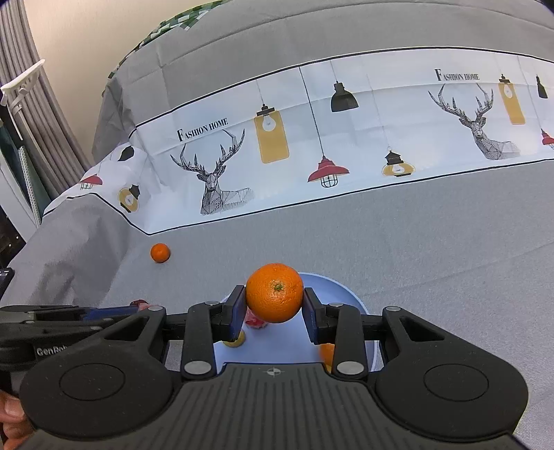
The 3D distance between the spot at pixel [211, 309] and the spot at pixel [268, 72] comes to 54 cm.
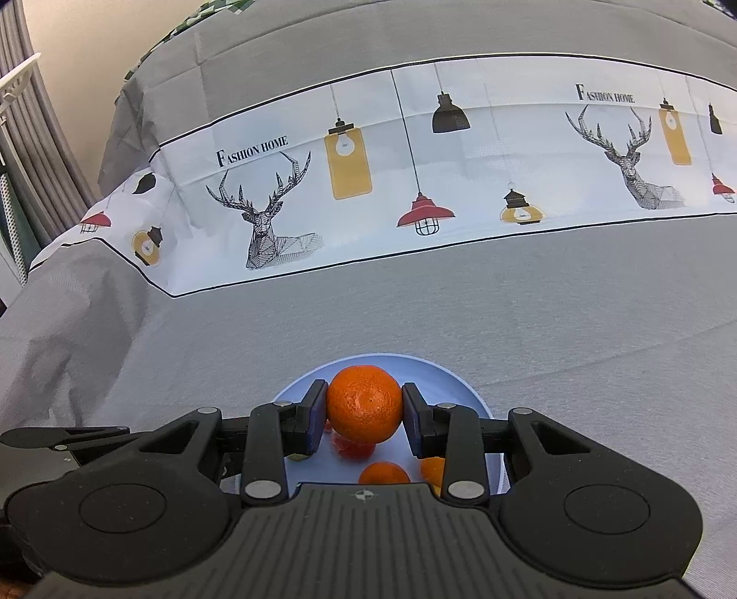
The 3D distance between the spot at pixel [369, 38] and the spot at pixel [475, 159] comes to 26 cm.
